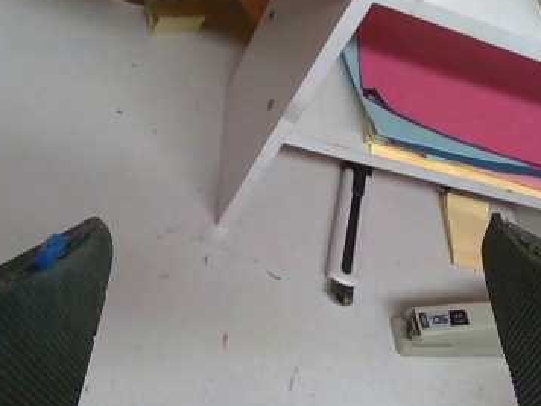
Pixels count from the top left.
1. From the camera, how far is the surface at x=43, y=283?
0.113 m
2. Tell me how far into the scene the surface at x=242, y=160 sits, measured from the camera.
0.447 m
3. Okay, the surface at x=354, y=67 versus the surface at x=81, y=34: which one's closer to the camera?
the surface at x=354, y=67
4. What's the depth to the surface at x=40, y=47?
0.512 m
